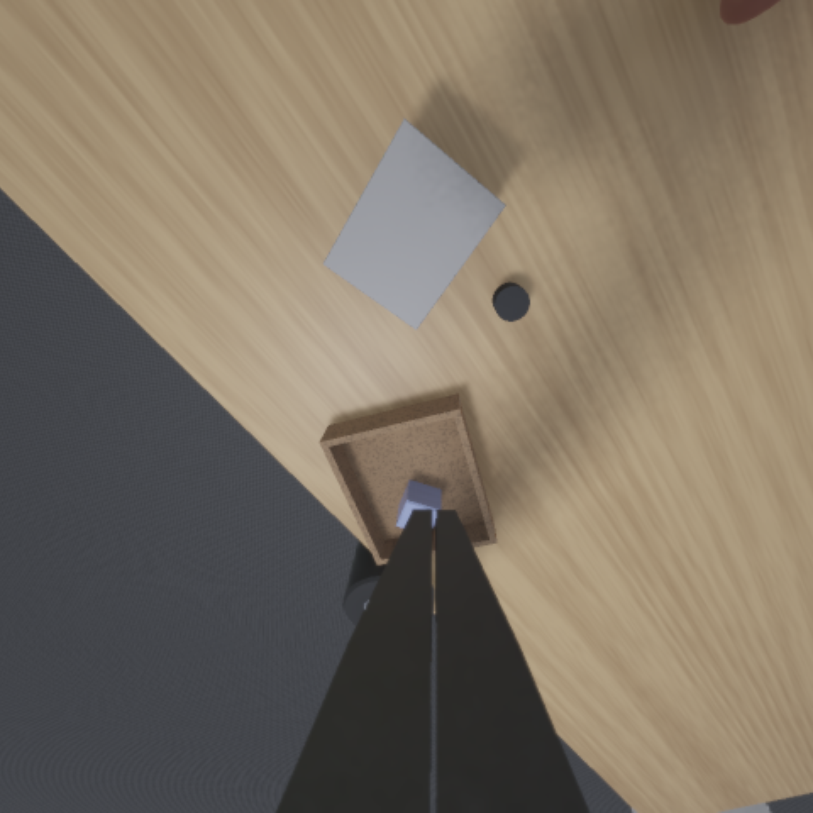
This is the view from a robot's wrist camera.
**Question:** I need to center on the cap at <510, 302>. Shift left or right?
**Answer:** Hmm, right.

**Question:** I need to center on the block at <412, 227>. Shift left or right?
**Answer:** Hmm, left.

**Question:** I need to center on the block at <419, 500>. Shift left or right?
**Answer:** Hmm, left.

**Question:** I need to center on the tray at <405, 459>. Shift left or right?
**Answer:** Hmm, left.

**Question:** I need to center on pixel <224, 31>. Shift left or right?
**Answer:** Hmm, left.

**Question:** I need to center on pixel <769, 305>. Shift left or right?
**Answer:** Hmm, right.

